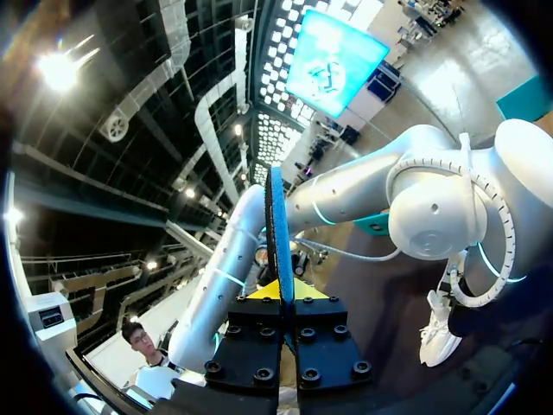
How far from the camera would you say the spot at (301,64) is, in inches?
The camera is 47.3 in from the spot at (301,64).
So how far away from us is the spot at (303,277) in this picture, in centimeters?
340.9 cm, roughly.
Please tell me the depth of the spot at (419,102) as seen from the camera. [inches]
Close to 92.4 in.
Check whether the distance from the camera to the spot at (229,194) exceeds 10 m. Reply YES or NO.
NO
